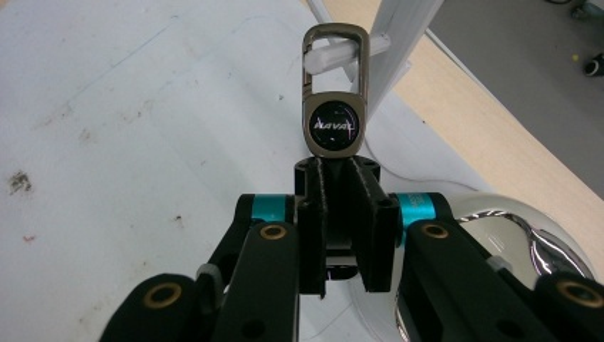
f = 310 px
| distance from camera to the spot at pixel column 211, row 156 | 0.303 m. |
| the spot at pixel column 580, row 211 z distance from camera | 0.326 m. |
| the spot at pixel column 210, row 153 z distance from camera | 0.304 m. |
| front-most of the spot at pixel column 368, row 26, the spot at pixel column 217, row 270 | The spot at pixel column 217, row 270. |
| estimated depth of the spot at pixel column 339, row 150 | 0.115 m. |
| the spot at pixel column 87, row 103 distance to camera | 0.313 m. |
